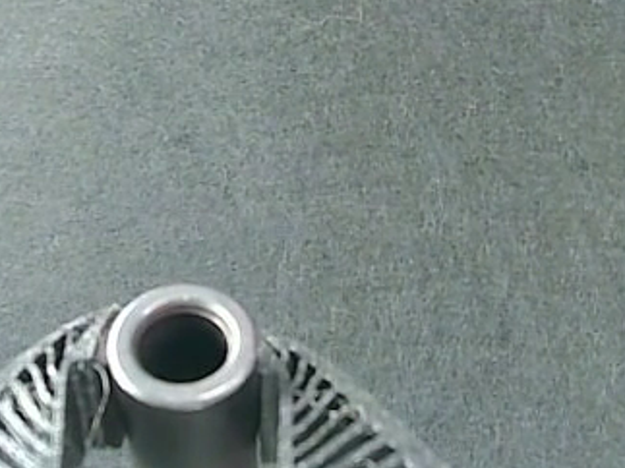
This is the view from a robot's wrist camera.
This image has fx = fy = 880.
Find the distance between the spot at column 225, row 142 and the camera. Report lengths in millimetres. Reply in plain English.
From the viewpoint of this photo, the spot at column 225, row 142 is 258 mm away.
How far back from the lens is the spot at column 405, row 331, in millimetres? Reply in plain English.
The distance between the lens and the spot at column 405, row 331 is 223 mm.
Say the depth of the spot at column 478, row 142. Report lengths in millimetres. Reply in plain English.
The spot at column 478, row 142 is at a depth of 241 mm.
For this image, determine the depth of the spot at column 529, row 16. Report lengths in millimetres. Reply in plain English.
The spot at column 529, row 16 has a depth from the camera of 256 mm.
Depth reading at the spot at column 295, row 142, in millimetres? Reply in plain English.
The z-distance from the camera to the spot at column 295, row 142 is 253 mm.
How far into the scene is the spot at column 413, row 209, counting from the camera, in millimetres? Reply in plain English.
Along the camera's viewing axis, the spot at column 413, row 209 is 237 mm out.
